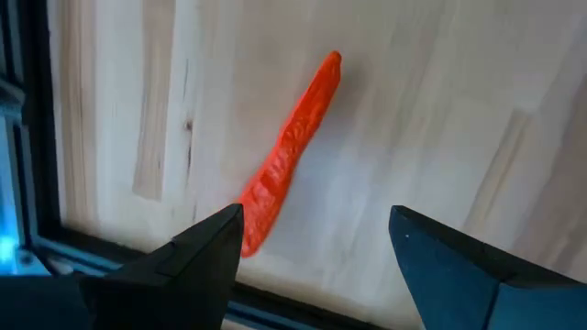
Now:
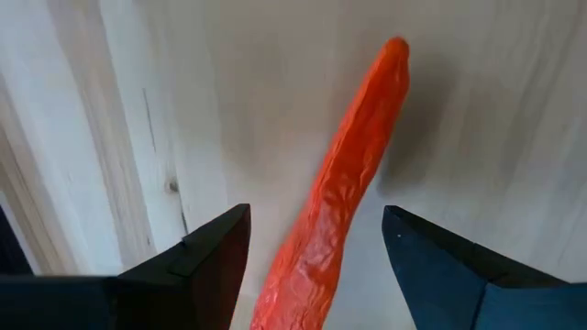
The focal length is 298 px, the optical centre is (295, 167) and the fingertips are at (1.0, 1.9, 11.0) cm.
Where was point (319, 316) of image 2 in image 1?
[269, 220]
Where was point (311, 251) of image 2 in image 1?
[272, 169]
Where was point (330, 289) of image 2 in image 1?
[279, 200]
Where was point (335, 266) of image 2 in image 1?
[285, 184]
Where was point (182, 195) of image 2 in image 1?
[194, 133]
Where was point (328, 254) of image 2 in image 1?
[282, 174]
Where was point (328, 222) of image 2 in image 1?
[284, 152]
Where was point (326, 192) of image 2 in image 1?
[286, 133]
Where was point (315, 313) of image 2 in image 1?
[267, 216]
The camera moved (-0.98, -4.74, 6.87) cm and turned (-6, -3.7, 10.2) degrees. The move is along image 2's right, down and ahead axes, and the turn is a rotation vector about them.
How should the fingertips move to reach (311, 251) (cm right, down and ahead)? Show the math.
Same point in image 1: (272, 169)
Lens distortion: small
Corrected for the turn = (272, 169) rotated by (6, 3.7, -10.2) degrees = (289, 140)
Parallax in y = 140 - 251 = -111 px
Pixels from centre = 140 - 167 = -27 px
Depth = (focal length * move down - pixels from centre * move ahead) / parallax = (298 * (-4.74) - (-27) * 6.87) / (-111) = (-1412.52 - (-185.49)) / (-111) = -1227.03 / (-111) = 11.1 cm
Right of the camera = (x - centre x) * depth / focal length = (311 - 295) * 11.1 / 298 = 0.6 cm
Down from the camera = (y - centre y) * depth / focal length = (251 - 167) * 11.1 / 298 = 3.1 cm
From the fingertips = (right, down, depth) - fingertips = (0.6, 3.1, 11.1) - (1.0, 1.9, 11.0) = (-0.4, 1.2, 0.1) cm
Between the fingers? maybe
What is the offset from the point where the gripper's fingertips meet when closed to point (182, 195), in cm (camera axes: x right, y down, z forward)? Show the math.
Same point in image 1: (194, 133)
Lens distortion: small
Corrected for the turn = (194, 133) rotated by (6, 3.7, -10.2) degrees = (207, 119)
Parallax in y = 119 - 195 = -76 px
Pixels from centre = 119 - 167 = -48 px
Depth = (focal length * move down - pixels from centre * move ahead) / parallax = (298 * (-4.74) - (-48) * 6.87) / (-76) = (-1412.52 - (-329.76)) / (-76) = -1082.76 / (-76) = 14.2 cm
Right of the camera = (x - centre x) * depth / focal length = (182 - 295) * 14.2 / 298 = -5.4 cm
Down from the camera = (y - centre y) * depth / focal length = (195 - 167) * 14.2 / 298 = 1.3 cm
From the fingertips = (right, down, depth) - fingertips = (-5.4, 1.3, 14.2) - (1.0, 1.9, 11.0) = (-6.4, -0.6, 3.2) cm
Between the fingers? no
